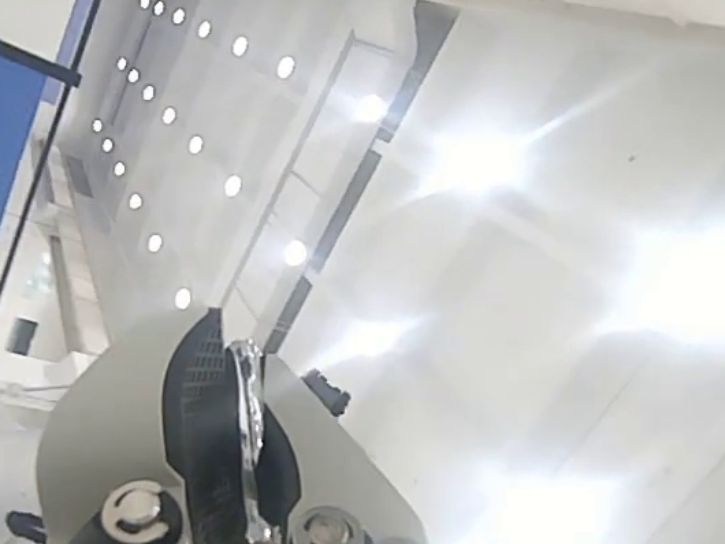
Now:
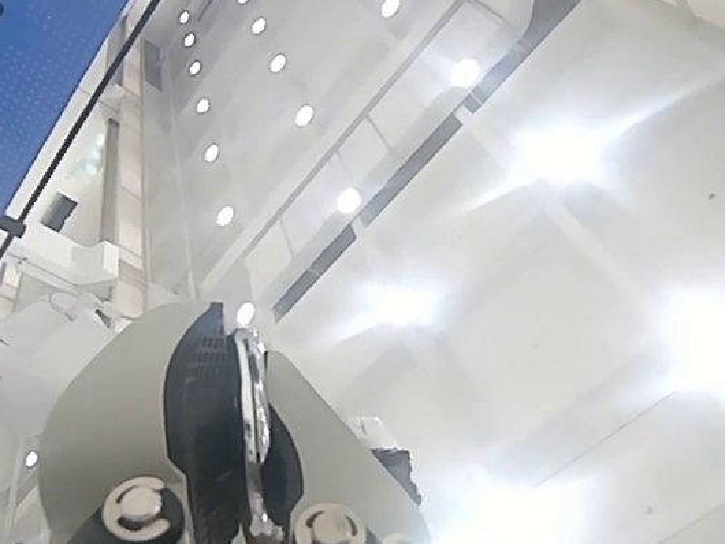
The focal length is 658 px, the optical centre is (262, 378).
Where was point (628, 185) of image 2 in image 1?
[553, 170]
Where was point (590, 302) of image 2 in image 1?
[548, 287]
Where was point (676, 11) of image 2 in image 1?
[547, 3]
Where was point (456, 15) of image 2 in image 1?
[347, 60]
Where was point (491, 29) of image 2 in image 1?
[384, 63]
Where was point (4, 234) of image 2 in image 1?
out of view
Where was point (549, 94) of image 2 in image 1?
[453, 108]
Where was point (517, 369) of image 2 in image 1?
[499, 369]
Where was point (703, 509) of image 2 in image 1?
[717, 455]
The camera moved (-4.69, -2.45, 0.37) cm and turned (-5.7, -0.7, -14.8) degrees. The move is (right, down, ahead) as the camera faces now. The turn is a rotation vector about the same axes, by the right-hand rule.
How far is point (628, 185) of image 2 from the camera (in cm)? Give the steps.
Match in image 1: (553, 170)
Lens distortion: small
Without the rotation = (553, 170) rotated by (5.7, 0.7, 14.8) degrees = (626, 182)
Shift in y = 182 − 185 = -3 px, too small to triangulate
Depth ≈ 542.1 cm
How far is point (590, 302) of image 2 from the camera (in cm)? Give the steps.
Match in image 1: (548, 287)
Lens distortion: small
Without the rotation = (548, 287) rotated by (5.7, 0.7, 14.8) degrees = (584, 299)
Shift in x = 584 − 590 = -6 px, too small to triangulate
Depth ≈ 533.1 cm
